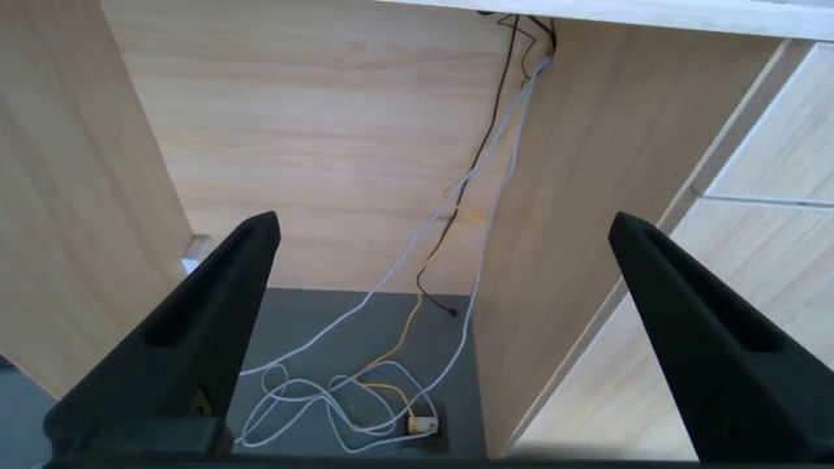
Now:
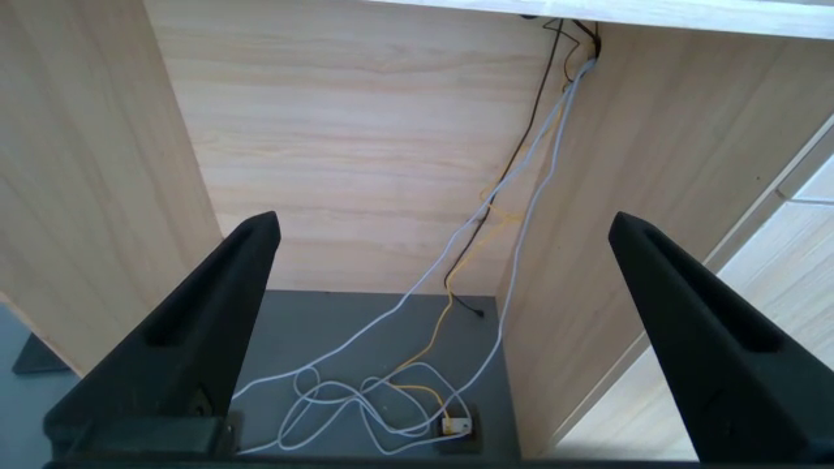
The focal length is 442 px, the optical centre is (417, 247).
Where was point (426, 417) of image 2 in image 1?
[392, 416]
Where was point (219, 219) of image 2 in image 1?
[188, 215]
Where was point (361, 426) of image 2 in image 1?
[326, 424]
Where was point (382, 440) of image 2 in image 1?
[346, 439]
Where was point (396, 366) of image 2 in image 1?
[365, 364]
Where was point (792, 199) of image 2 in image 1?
[705, 196]
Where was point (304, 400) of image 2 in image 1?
[270, 397]
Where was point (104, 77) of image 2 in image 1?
[50, 70]
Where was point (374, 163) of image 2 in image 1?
[339, 160]
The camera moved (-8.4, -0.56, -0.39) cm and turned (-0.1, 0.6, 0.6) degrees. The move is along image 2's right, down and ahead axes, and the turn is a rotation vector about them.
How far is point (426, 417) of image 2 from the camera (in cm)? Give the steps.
In image 1: (392, 416)
Lens distortion: small
Corrected for the turn = (392, 416) rotated by (0.1, -0.6, -0.6) degrees = (389, 415)
Shift in x = 389 - 426 = -37 px
Pixels from centre = 389 - 417 = -28 px
Depth = (focal length · move right - pixels from centre · move ahead) / shift = (442 · (-8.4) - (-28) · (-0.39)) / (-37) = (-3712.8 - 10.92) / (-37) = -3723.72 / (-37) = 100.6 cm
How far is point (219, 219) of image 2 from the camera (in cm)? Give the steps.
In image 1: (188, 215)
Lens distortion: small
Corrected for the turn = (188, 215) rotated by (0.1, -0.6, -0.6) degrees = (182, 216)
Shift in x = 182 - 219 = -37 px
Pixels from centre = 182 - 417 = -235 px
Depth = (focal length · move right - pixels from centre · move ahead) / shift = (442 · (-8.4) - (-235) · (-0.39)) / (-37) = (-3712.8 - 91.65) / (-37) = -3804.45 / (-37) = 102.8 cm
